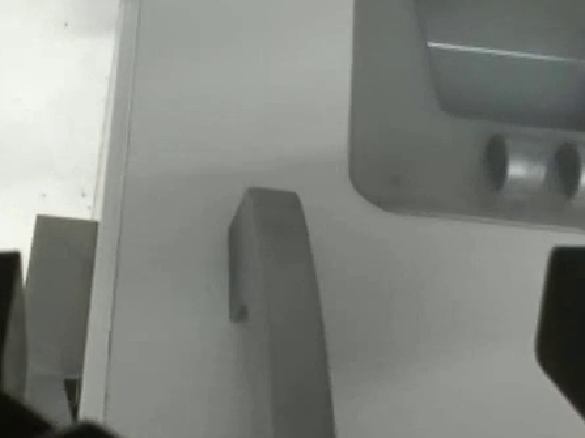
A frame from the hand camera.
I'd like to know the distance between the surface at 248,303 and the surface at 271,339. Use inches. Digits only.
0.7

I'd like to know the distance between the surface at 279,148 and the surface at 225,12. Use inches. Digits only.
2.3

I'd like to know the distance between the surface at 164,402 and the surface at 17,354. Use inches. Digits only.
2.6

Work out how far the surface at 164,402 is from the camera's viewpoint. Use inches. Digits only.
7.7

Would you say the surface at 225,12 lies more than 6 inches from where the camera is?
yep

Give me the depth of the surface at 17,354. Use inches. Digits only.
5.2

